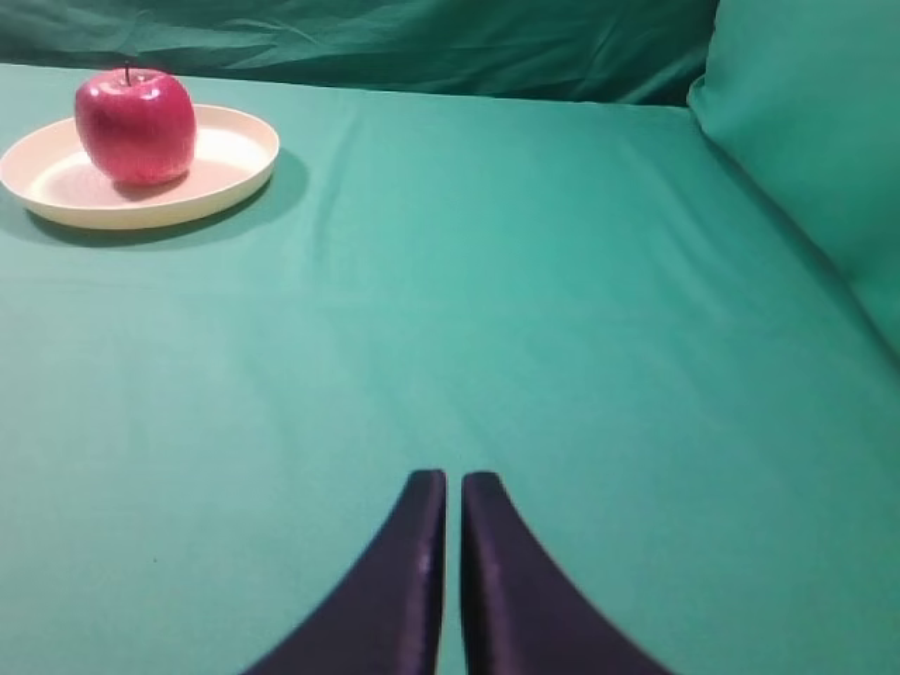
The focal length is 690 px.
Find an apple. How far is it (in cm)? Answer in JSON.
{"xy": [135, 123], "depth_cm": 45.5}
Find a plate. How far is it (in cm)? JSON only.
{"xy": [48, 172], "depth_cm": 50.2}
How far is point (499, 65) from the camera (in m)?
0.696
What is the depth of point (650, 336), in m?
0.380
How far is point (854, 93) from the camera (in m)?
0.403
